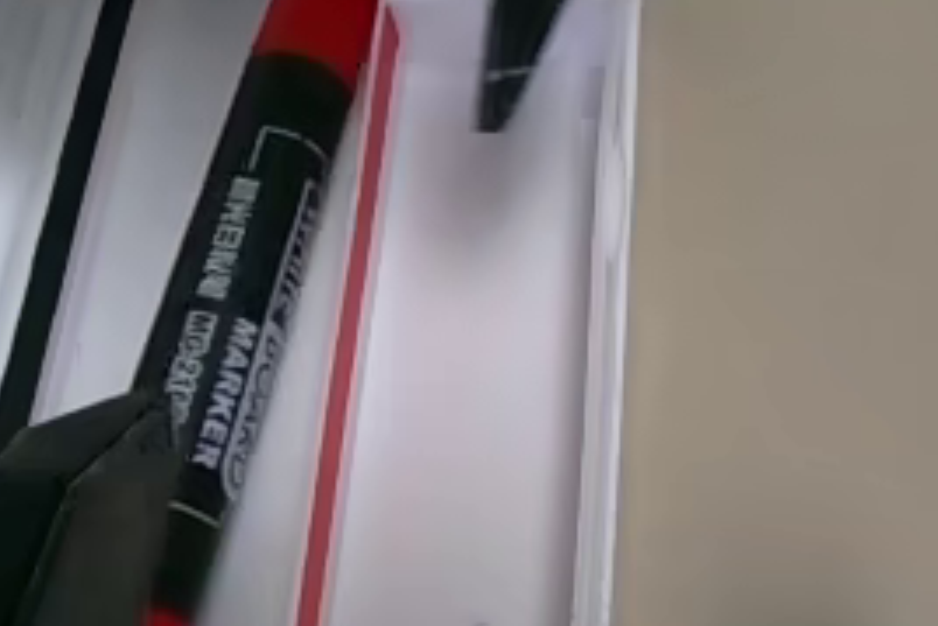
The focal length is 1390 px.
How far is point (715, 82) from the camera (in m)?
0.23
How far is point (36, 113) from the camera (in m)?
0.22
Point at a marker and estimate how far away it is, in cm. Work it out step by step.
Location: (239, 274)
Edges: (172, 272), (296, 309)
Apparent size = √((296 − 172)² + (309 − 272)²) = 129 px
Physical size ≈ 1.9 cm
Depth = focal length × physical size / apparent size = 1390 × 1.9 / 129 = 20.5 cm
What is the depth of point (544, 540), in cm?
19.1
